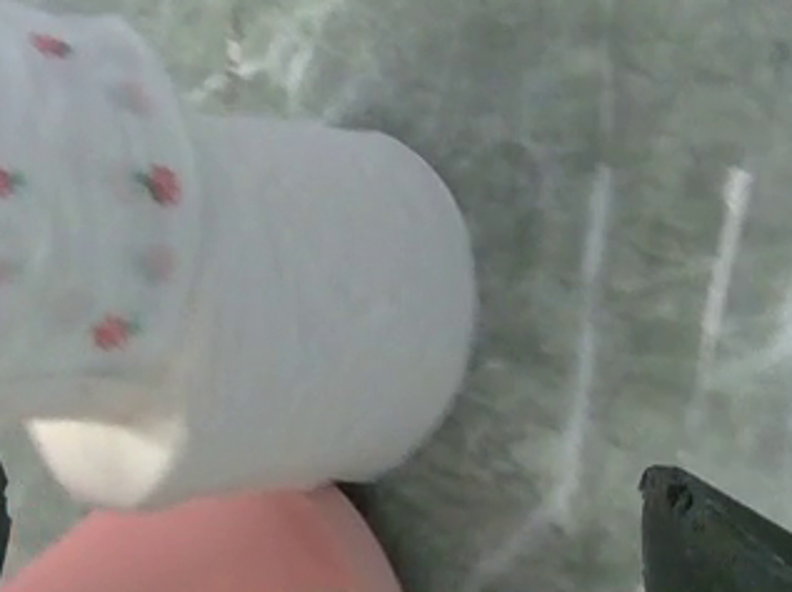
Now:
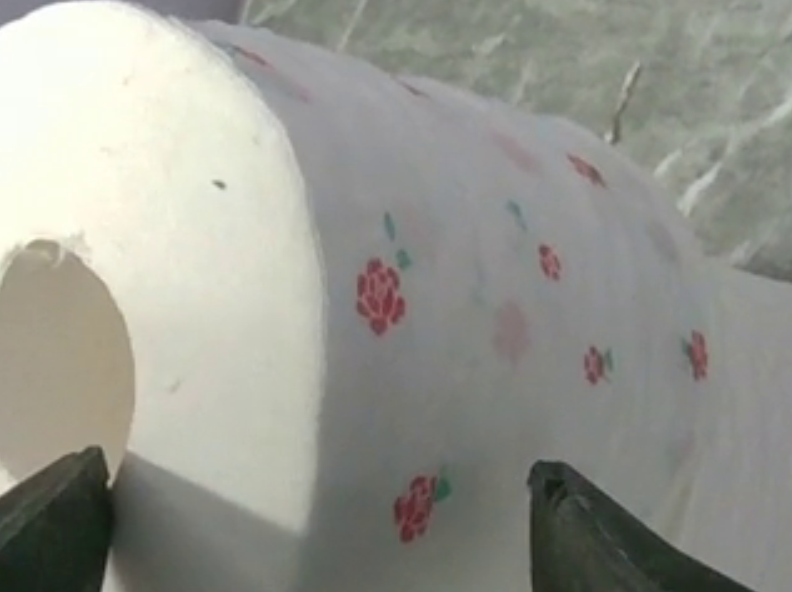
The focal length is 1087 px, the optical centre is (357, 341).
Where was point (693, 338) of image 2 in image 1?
[154, 171]
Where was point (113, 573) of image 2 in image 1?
moved
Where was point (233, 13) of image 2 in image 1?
out of view
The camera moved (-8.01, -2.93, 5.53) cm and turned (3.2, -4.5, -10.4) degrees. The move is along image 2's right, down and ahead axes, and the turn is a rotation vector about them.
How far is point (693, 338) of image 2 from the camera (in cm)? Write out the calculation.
Same point in image 1: (154, 171)
Lens distortion: small
Corrected for the turn = (154, 171) rotated by (-3.2, 4.5, 10.4) degrees = (270, 208)
Shift in x = 270 - 693 = -423 px
Pixels from centre = 270 - 357 = -87 px
Depth = (focal length * move right - pixels from centre * move ahead) / shift = (1087 * (-8.01) - (-87) * 5.53) / (-423) = (-8706.87 - (-481.11)) / (-423) = -8225.76 / (-423) = 19.4 cm
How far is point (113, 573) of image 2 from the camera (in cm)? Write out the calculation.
Same point in image 1: it moved, so can't triangulate
Estimated depth ~ 14.5 cm
